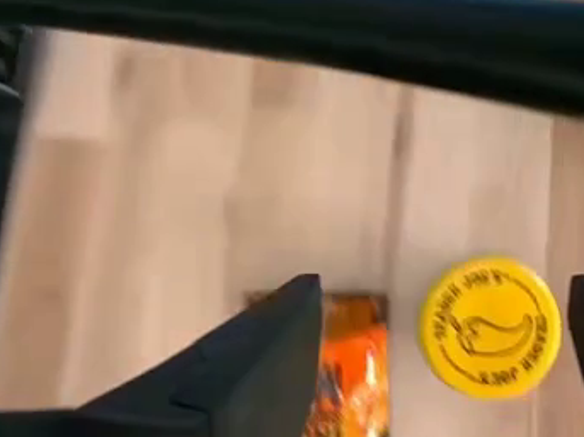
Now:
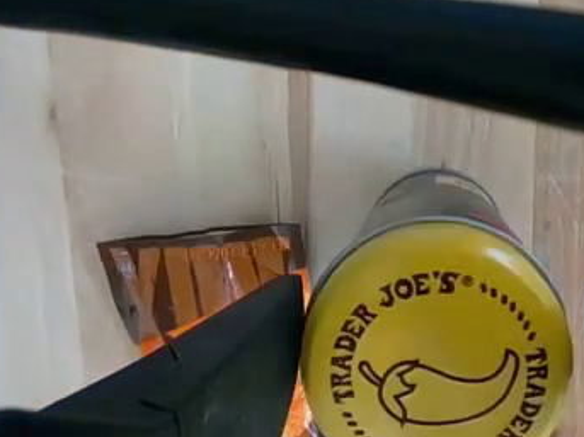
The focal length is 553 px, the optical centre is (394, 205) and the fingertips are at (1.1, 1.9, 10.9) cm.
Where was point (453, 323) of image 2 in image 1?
[502, 293]
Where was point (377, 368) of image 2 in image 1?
[458, 319]
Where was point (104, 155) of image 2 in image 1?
[259, 234]
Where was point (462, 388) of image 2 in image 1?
[501, 334]
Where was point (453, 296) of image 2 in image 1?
[503, 278]
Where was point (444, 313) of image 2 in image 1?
[495, 292]
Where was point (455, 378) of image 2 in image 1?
[498, 327]
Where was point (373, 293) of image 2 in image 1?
[460, 278]
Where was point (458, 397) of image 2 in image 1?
[499, 338]
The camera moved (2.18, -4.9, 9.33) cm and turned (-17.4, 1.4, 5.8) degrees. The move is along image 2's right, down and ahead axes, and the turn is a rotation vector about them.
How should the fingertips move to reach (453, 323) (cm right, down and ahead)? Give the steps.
Same point in image 1: (502, 293)
Lens distortion: small
With the camera's turn undone = (502, 293) rotated by (17.4, -1.4, -5.8) degrees = (488, 113)
Disparity in y = 113 − 323 = -210 px
Pixels from centre = 113 − 205 = -92 px
Depth = (focal length × move down − pixels from centre × move ahead) / disparity = (553 × (-4.9) − (-92) × 9.33) / (-210) = (-2709.7 − (-858.36)) / (-210) = -1851.34 / (-210) = 8.8 cm
Right of the camera = (x − centre x) × depth / focal length = (453 − 394) × 8.8 / 553 = 0.9 cm
Down from the camera = (y − centre y) × depth / focal length = (323 − 205) × 8.8 / 553 = 1.9 cm
From the fingertips = (right, down, depth) − fingertips = (0.9, 1.9, 8.8) − (1.1, 1.9, 10.9) = (-0.2, 0.0, -2.1) cm
Between the fingers? yes
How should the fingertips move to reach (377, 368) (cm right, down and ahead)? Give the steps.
Same point in image 1: (458, 319)
Lens distortion: small
With the camera's turn undone = (458, 319) rotated by (17.4, -1.4, -5.8) degrees = (446, 143)
Disparity in y = 143 − 368 = -225 px
Pixels from centre = 143 − 205 = -62 px
Depth = (focal length × move down − pixels from centre × move ahead) / disparity = (553 × (-4.9) − (-62) × 9.33) / (-225) = (-2709.7 − (-578.46)) / (-225) = -2131.24 / (-225) = 9.5 cm
Right of the camera = (x − centre x) × depth / focal length = (377 − 394) × 9.5 / 553 = -0.3 cm
Down from the camera = (y − centre y) × depth / focal length = (368 − 205) × 9.5 / 553 = 2.8 cm
From the fingertips = (right, down, depth) − fingertips = (-0.3, 2.8, 9.5) − (1.1, 1.9, 10.9) = (-1.4, 0.9, -1.4) cm
Between the fingers? yes
